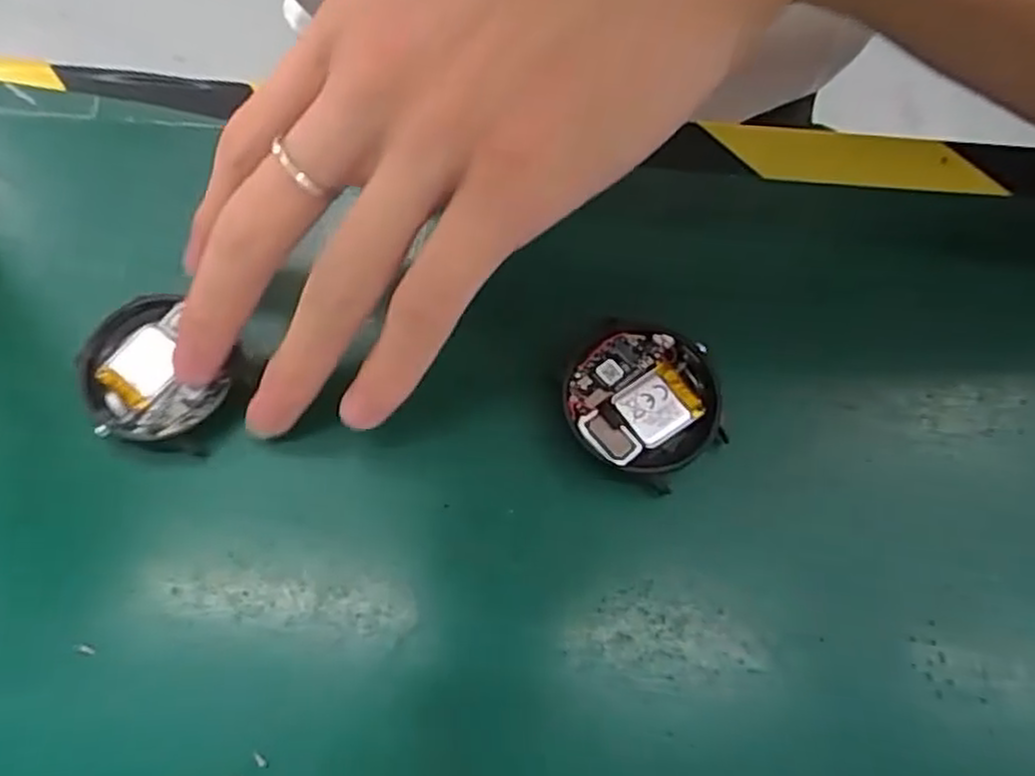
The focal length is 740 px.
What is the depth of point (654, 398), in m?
0.206
